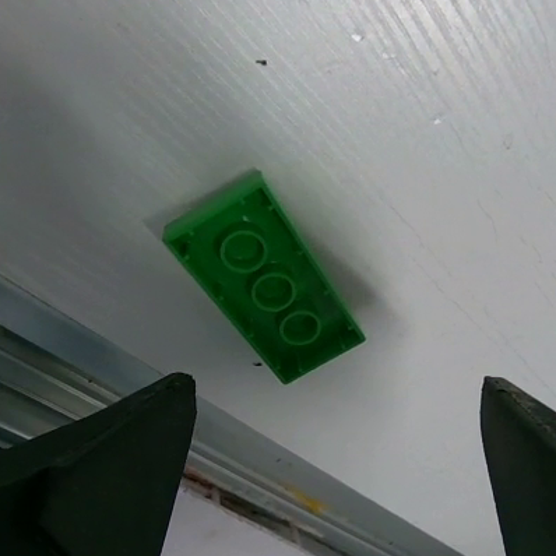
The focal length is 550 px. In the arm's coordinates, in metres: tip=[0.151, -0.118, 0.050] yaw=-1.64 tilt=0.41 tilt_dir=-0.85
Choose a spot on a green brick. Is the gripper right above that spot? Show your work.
Green brick: pixel (239, 243)
Where the gripper would land: (309, 325)
Error right in the image ≈ -0.018 m
Error up in the image ≈ 0.030 m
Image right, in the arm's axes = (cos(yaw), sin(yaw)) = (cos(-1.64), sin(-1.64)) = (-0.069, -0.998)
Image up, in the arm's axes = (-sin(yaw), cos(yaw)) = (0.998, -0.069)
Move = error right · image right + error up · image up = -0.018 · (-0.069, -0.998) + 0.030 · (0.998, -0.069) = (0.031, 0.016) m
New position = tip + move = (0.151, -0.118) + (0.031, 0.016) = (0.182, -0.102) m
Distance to move = √(0.031² + 0.016²) = 0.035 m
Lined up (within 0.02 m)? 0.035 ≥ 0.02, so no
